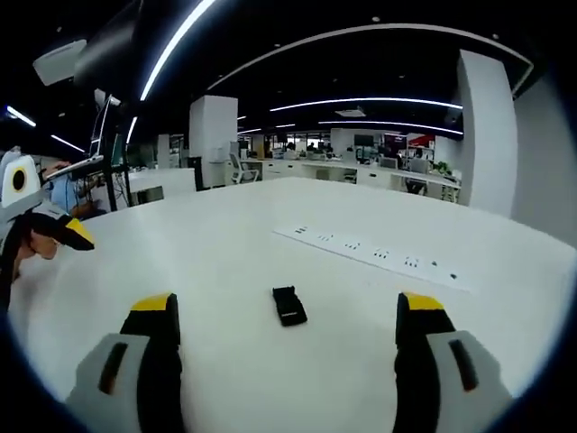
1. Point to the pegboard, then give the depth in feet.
No pegboard in view
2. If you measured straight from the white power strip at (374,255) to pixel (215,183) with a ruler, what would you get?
~15.4 ft
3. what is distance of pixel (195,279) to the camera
~0.6 ft
